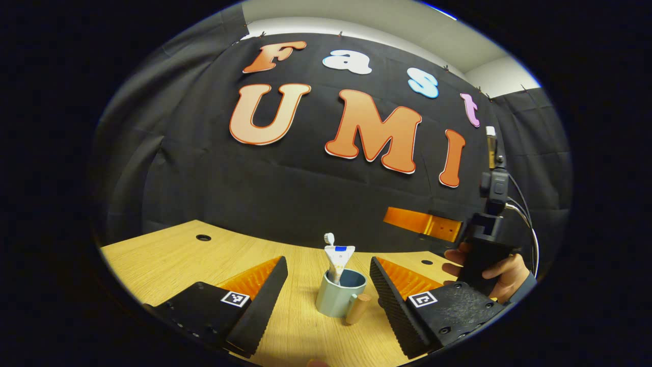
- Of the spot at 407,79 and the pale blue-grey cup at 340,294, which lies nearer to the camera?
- The pale blue-grey cup at 340,294.
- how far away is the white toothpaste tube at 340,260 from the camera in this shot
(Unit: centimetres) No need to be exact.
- ~24 cm.
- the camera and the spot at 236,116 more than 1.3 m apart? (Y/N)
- N.
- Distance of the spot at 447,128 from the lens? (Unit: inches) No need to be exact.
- ~24 in.
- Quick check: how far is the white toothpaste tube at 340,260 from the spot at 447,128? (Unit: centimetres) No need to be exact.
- ~85 cm.
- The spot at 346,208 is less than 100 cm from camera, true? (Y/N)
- Y.
